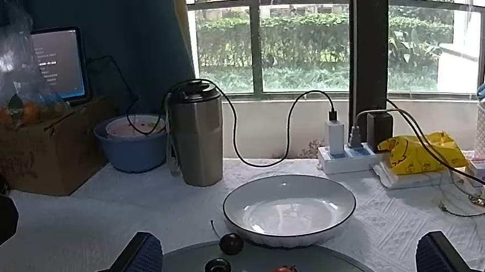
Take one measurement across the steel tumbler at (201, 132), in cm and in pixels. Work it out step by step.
True span ≈ 9.1 cm
Opposite edges: (168, 132), (222, 133)
Span in the image = √((222 - 168)² + (133 - 132)²) = 54 px
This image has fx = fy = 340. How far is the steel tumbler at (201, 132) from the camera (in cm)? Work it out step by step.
Depth = focal length · true span / span in the image = 340 · 9.1 / 54 = 57.3 cm
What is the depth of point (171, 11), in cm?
53.9
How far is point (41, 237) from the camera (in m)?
0.393
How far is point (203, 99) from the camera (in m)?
0.537
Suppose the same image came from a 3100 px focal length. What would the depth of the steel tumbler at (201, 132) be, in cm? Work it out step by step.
Depth = focal length · true span / span in the image = 3100 · 9.1 / 54 = 522.4 cm
